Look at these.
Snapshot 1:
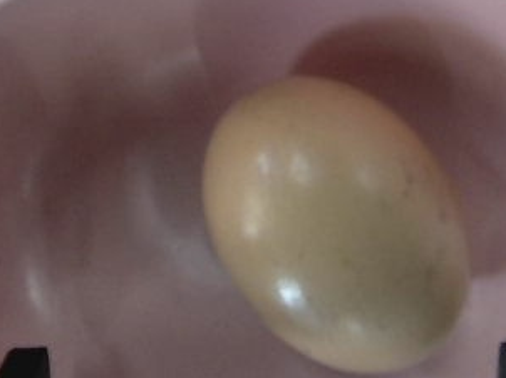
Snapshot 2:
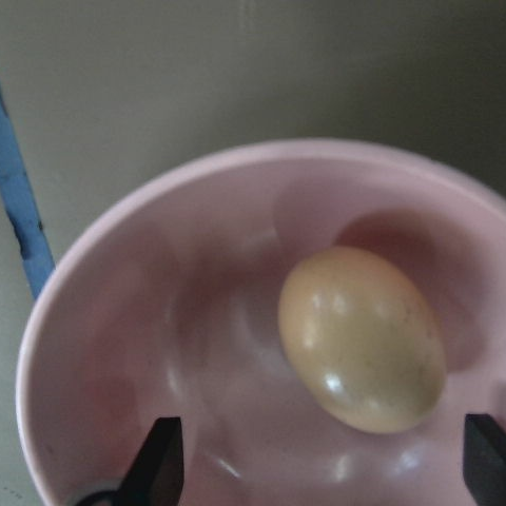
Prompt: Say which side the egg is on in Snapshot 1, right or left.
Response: right

